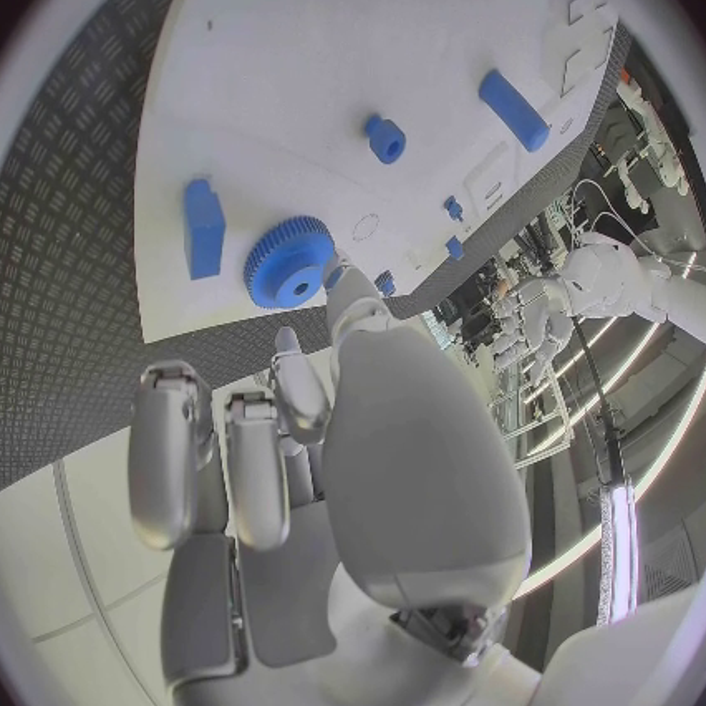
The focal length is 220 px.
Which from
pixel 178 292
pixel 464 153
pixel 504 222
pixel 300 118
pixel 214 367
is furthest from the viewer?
pixel 504 222

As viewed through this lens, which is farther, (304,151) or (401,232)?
(401,232)

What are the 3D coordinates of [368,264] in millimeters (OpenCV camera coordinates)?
(16, -70, 216)

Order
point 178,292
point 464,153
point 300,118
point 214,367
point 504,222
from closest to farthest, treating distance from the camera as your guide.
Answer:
point 300,118, point 178,292, point 464,153, point 214,367, point 504,222

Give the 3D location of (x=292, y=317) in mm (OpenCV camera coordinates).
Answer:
(-62, -29, 225)

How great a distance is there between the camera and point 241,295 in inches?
5.53

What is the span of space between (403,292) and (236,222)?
0.315 m

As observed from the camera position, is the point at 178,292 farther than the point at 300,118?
Yes

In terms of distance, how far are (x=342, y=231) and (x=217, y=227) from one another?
0.102 m

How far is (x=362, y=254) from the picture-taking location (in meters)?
0.194

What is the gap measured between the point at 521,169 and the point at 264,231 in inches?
11.79

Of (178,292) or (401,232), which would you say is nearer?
(178,292)

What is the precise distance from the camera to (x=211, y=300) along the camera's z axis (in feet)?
0.407

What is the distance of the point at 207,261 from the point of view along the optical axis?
6.9cm

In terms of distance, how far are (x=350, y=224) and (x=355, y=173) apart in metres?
0.044

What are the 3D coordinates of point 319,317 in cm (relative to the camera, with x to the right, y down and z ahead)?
(-4.1, -3.5, 27.1)

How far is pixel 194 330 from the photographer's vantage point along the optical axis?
0.139 meters

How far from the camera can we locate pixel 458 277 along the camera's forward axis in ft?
1.816

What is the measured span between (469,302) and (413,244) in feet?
6.201

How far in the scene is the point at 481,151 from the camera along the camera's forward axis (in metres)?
0.145

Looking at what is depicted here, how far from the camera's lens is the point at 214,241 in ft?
0.214

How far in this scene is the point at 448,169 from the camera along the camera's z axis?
0.149 m
